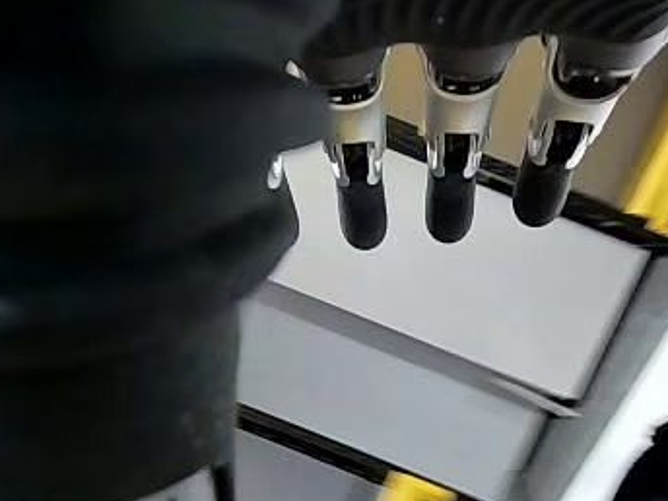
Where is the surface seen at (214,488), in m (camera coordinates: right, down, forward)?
(-0.015, 0.029, 0.071)

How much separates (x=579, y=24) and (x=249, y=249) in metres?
0.06

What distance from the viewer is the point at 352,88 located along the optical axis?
131 millimetres

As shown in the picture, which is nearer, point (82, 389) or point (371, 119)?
point (82, 389)

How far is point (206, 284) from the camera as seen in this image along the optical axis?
6.3 cm

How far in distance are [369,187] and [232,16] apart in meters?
0.12

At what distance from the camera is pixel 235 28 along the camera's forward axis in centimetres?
5.8

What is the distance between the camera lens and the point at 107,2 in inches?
2.02

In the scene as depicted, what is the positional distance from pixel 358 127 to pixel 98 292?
103mm

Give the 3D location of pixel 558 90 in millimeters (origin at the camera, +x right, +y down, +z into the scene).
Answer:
(49, -35, 128)

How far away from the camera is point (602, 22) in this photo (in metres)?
0.09

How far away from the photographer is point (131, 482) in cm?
6.3

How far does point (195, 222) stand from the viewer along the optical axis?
2.40 inches

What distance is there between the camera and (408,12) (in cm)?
8.4

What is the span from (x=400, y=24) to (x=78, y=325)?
0.06 meters

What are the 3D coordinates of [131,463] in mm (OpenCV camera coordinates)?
(-21, 23, 62)

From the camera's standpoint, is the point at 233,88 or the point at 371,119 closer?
the point at 233,88

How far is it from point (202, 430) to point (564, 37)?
0.263 feet

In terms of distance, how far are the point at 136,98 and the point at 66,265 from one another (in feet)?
0.05

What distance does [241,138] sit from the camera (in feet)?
0.20
